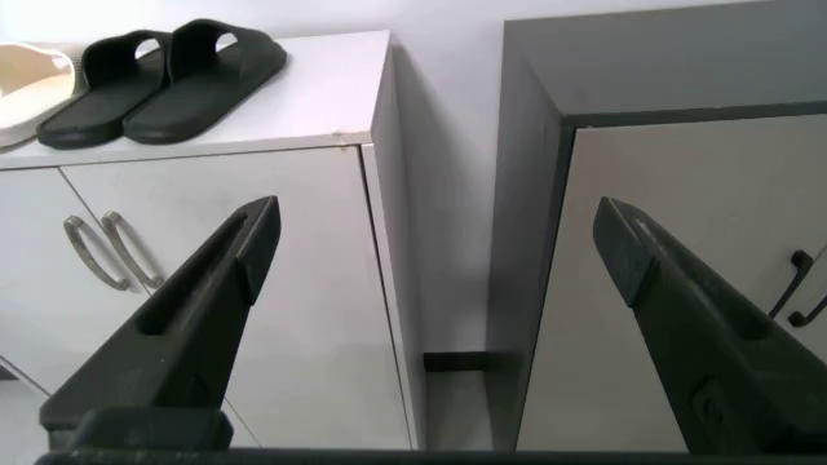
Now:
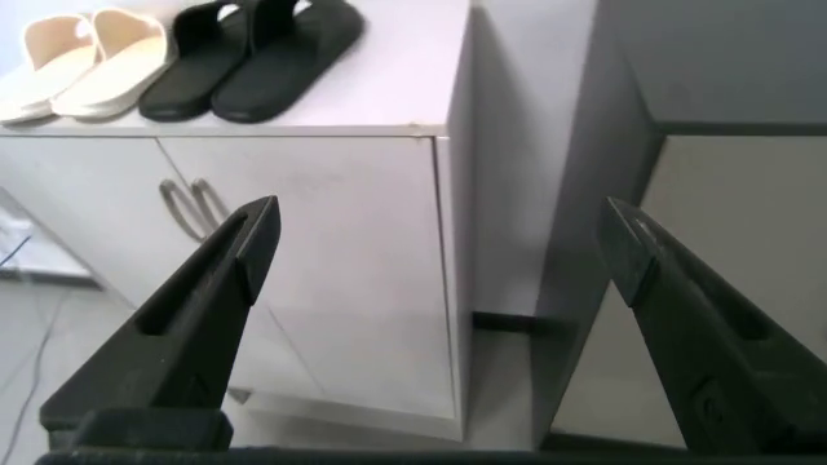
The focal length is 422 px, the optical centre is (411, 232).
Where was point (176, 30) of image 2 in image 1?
[86, 62]
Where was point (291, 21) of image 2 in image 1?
[213, 55]
